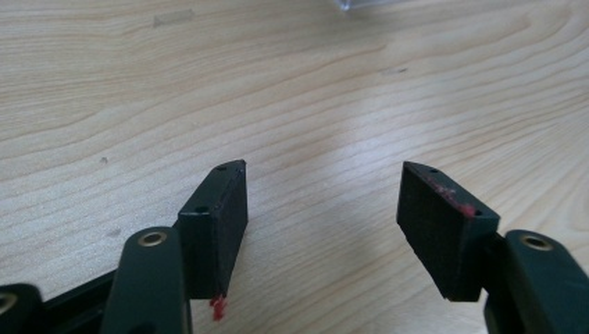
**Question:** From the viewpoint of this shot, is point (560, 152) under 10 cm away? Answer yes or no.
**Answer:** No.

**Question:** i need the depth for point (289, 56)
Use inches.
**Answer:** 6.5 in.

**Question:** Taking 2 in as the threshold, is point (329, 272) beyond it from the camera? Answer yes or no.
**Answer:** Yes.

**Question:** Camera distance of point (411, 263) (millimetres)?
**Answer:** 117 mm.

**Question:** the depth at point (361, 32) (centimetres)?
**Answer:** 18.5 cm.

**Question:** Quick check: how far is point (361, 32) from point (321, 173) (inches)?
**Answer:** 4.1 in.

